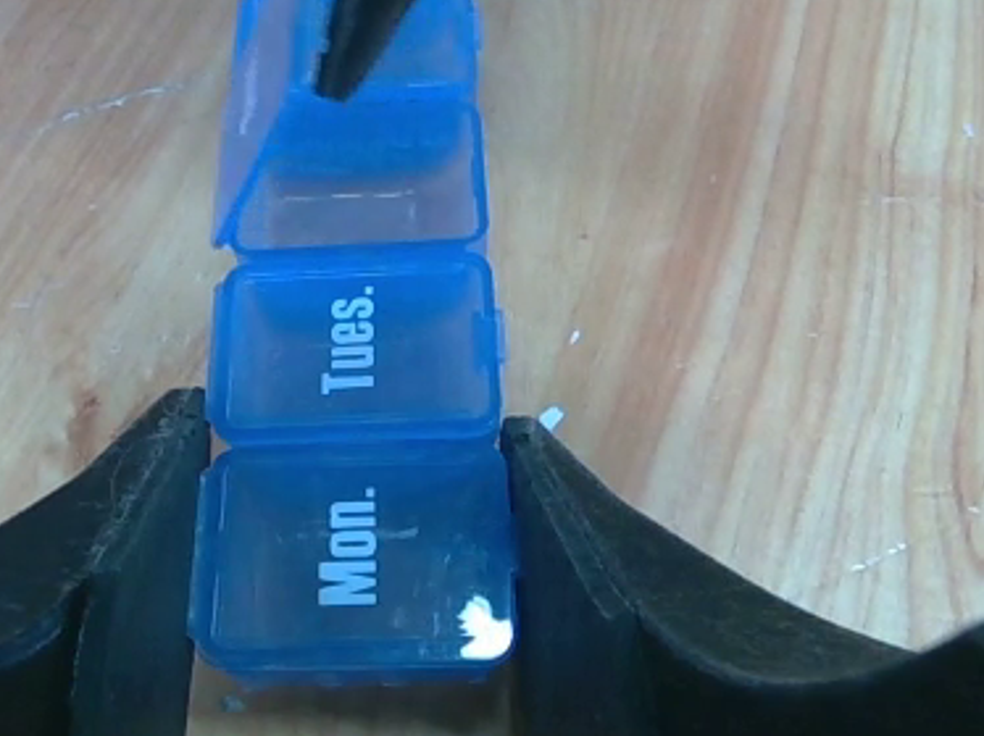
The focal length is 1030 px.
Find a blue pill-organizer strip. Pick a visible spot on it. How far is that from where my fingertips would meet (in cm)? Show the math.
Where the fingertips would meet: at (374, 429), depth: about 14.9 cm
Blue pill-organizer strip: at (353, 555), depth: about 12.4 cm
Ahead = object depth - fingertip depth = 12.4 - 14.9 = -2.5 cm
Right of the fingertips: about -0.2 cm
Down from the fingertips: about 1.2 cm
Distance = sqrt(ahead^2 + right^2 + down^2) = sqrt((-2.5)^2 + (-0.2)^2 + 1.2^2) = 2.8 cm
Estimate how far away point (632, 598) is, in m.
0.079
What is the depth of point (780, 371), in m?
0.157
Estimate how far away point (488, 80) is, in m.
0.190
